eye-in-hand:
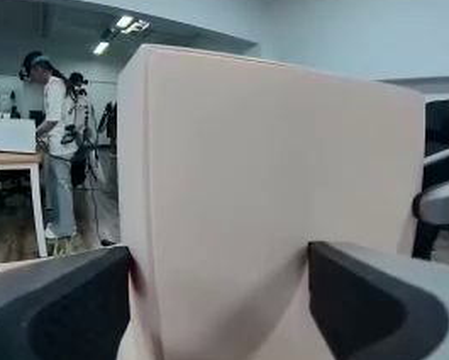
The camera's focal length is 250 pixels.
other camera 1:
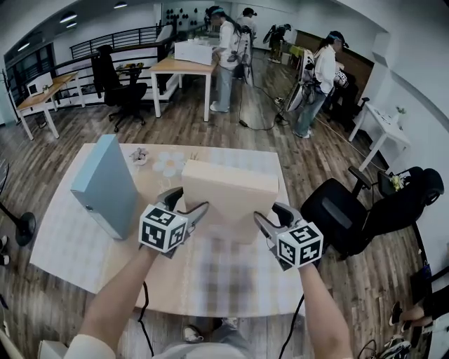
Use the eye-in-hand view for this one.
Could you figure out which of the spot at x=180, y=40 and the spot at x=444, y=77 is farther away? the spot at x=180, y=40
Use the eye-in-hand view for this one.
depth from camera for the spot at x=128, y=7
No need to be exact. 7 feet
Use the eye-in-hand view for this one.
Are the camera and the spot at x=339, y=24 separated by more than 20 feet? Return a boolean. false
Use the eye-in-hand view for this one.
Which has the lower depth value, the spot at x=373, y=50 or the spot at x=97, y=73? the spot at x=373, y=50
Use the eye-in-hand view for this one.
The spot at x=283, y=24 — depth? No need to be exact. 9 feet
